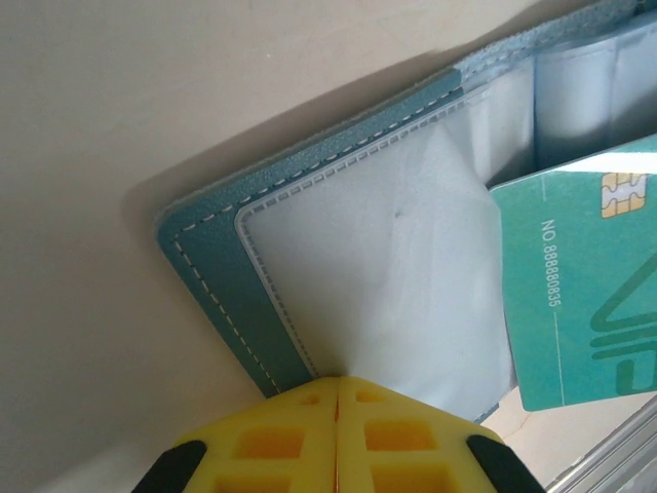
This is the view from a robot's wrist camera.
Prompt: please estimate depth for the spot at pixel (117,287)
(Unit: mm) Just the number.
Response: 64

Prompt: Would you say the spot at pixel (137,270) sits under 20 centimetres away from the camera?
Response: Yep.

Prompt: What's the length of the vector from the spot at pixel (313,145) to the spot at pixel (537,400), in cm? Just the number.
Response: 11.0

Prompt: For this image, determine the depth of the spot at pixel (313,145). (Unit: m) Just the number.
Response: 0.066

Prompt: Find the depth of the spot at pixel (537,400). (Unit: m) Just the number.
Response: 0.124

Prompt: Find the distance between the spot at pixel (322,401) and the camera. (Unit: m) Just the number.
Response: 0.077

